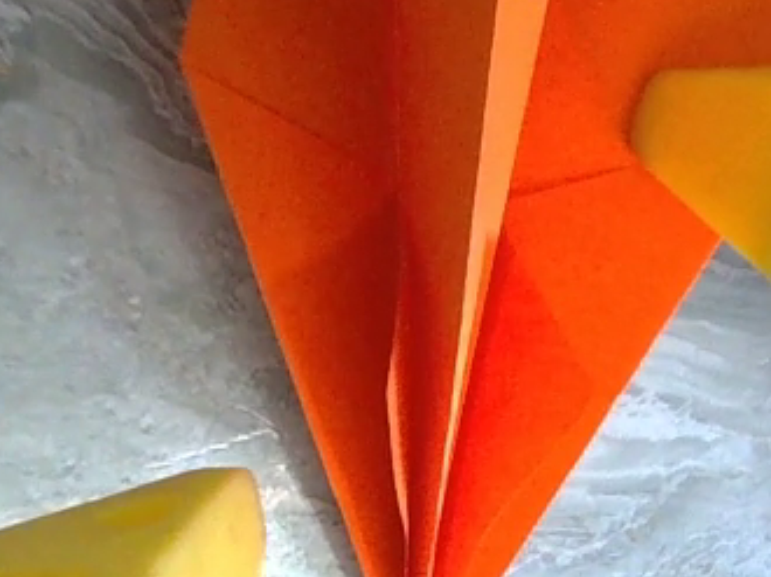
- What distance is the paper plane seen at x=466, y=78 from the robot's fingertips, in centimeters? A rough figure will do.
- 6cm
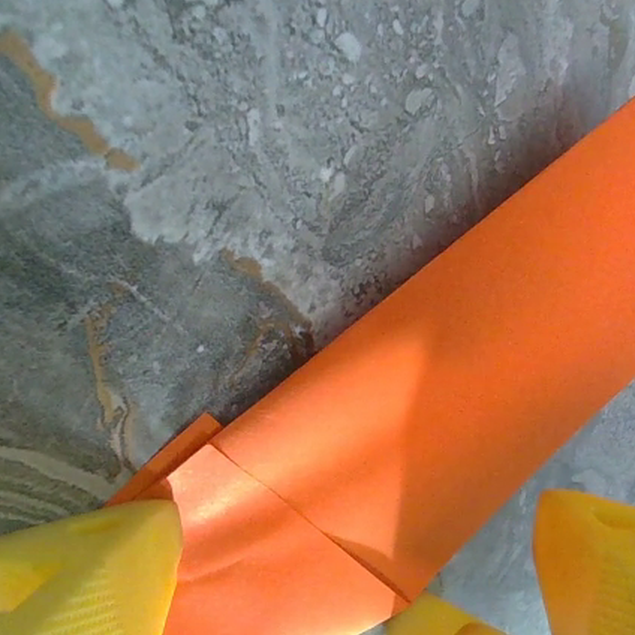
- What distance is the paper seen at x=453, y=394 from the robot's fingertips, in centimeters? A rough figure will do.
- 4cm
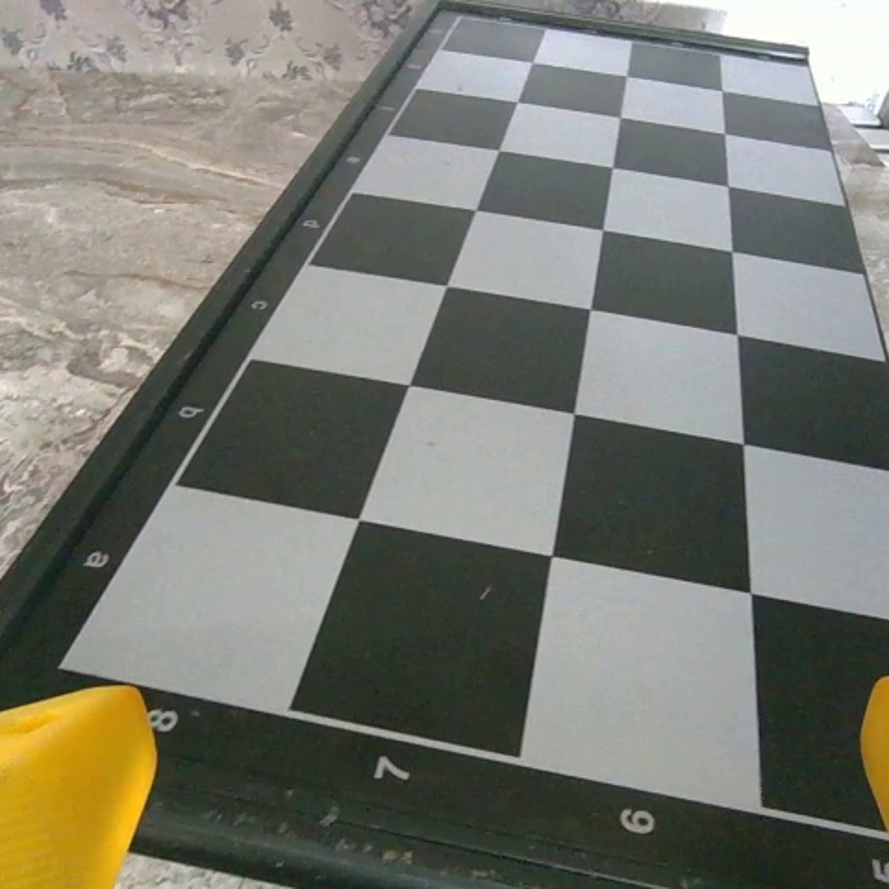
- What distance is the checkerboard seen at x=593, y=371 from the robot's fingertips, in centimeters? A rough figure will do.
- 11cm
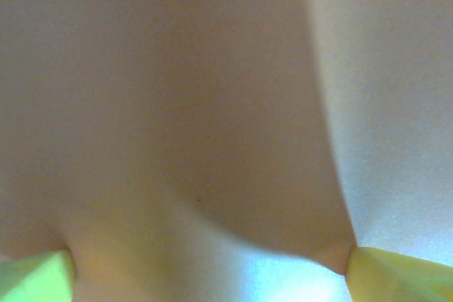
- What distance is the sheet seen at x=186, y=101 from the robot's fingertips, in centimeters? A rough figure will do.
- 5cm
